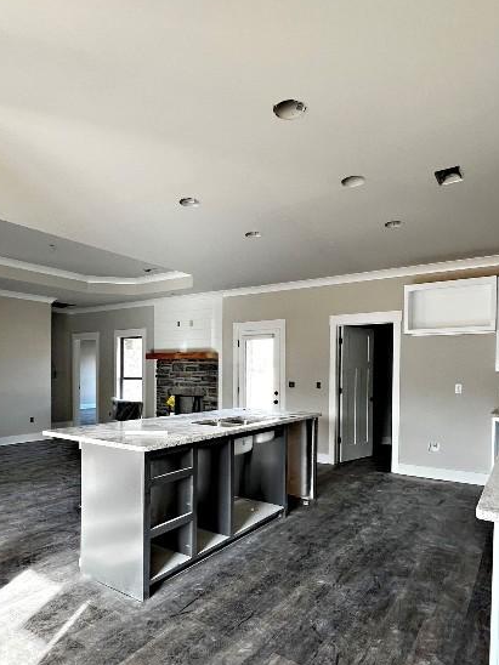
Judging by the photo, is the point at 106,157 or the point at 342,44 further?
the point at 106,157

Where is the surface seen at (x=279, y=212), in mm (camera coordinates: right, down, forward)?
(245, -961, 3665)

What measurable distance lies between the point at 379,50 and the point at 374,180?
1.22m

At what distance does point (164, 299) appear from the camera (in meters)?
7.76

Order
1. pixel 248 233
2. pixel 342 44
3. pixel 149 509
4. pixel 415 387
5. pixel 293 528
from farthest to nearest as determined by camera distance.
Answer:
pixel 415 387
pixel 248 233
pixel 293 528
pixel 149 509
pixel 342 44

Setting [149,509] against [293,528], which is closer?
[149,509]

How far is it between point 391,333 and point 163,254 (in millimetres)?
4523

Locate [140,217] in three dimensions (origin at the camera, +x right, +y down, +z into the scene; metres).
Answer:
(-0.95, -0.97, 3.81)

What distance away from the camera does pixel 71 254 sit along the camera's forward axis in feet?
18.7

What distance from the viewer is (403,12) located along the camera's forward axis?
5.50 ft

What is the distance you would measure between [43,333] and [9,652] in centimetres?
655

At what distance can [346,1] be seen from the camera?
64.2 inches

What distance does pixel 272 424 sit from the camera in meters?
3.41

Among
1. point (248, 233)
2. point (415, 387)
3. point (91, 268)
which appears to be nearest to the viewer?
point (248, 233)

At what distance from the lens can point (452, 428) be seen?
198 inches

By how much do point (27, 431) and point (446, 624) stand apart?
23.6 feet

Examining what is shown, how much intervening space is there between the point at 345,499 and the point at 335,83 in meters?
3.65

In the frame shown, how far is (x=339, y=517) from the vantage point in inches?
147

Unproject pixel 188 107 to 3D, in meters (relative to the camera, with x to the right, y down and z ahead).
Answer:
(-0.30, -1.09, 2.23)

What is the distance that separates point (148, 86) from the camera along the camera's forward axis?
6.79 ft

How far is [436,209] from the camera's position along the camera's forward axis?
3569 mm

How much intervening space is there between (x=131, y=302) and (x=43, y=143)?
576cm

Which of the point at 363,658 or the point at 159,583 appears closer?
the point at 363,658
